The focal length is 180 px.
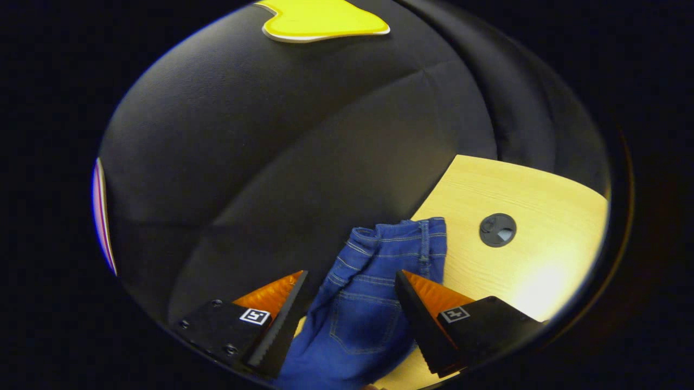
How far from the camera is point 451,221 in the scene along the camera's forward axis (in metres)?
0.236

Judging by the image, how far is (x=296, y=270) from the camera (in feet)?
0.644

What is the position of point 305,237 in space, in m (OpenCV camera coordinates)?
(-0.049, 0.050, 0.191)

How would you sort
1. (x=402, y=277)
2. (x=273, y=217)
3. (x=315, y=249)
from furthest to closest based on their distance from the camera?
(x=315, y=249)
(x=273, y=217)
(x=402, y=277)

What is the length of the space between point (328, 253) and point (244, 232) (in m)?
0.113

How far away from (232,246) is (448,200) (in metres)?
0.324

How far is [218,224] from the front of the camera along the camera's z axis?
132 mm

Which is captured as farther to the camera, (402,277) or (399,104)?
(399,104)

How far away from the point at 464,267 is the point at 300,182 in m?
0.237

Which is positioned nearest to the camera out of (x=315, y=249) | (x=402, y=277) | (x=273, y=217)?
(x=402, y=277)

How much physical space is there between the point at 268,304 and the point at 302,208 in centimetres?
11.5

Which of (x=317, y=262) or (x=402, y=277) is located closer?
(x=402, y=277)

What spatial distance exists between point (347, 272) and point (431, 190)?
8.92 inches

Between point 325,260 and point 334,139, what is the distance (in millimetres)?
172

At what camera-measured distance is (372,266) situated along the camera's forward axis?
235mm

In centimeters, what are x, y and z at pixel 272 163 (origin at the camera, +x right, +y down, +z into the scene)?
(-7.0, -3.8, 14.7)

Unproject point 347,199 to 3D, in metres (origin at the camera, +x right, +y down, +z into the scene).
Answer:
(-0.001, 0.000, 0.206)

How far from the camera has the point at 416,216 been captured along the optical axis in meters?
0.288

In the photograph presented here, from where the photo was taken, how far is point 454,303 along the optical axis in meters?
0.074

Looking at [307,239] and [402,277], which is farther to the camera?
[307,239]

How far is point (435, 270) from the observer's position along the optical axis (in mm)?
182

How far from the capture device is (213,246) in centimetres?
13.2

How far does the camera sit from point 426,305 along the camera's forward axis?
0.079m
